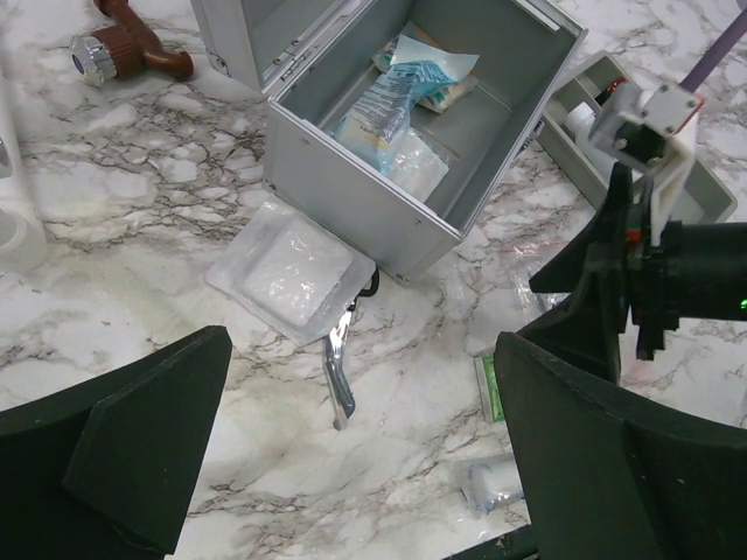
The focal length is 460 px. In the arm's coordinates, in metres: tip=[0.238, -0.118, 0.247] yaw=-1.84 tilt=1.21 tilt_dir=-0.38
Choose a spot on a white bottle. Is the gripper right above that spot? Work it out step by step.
White bottle: pixel (21, 230)
Going straight down, the gripper lands at: (290, 397)
Gap right in the image ≈ -0.189 m
Gap up in the image ≈ 0.101 m
Image right, in the arm's axes = (cos(yaw), sin(yaw)) = (cos(-1.84), sin(-1.84)) = (-0.266, -0.964)
Image up, in the arm's axes = (-sin(yaw), cos(yaw)) = (0.964, -0.266)
Move = gap right · image right + gap up · image up = -0.189 · (-0.266, -0.964) + 0.101 · (0.964, -0.266) = (0.148, 0.155) m
New position = tip + move = (0.238, -0.118) + (0.148, 0.155) = (0.386, 0.037) m
Length of the move = √(0.148² + 0.155²) = 0.214 m
Lined up (within 0.02 m)? 0.214 ≥ 0.02, so no
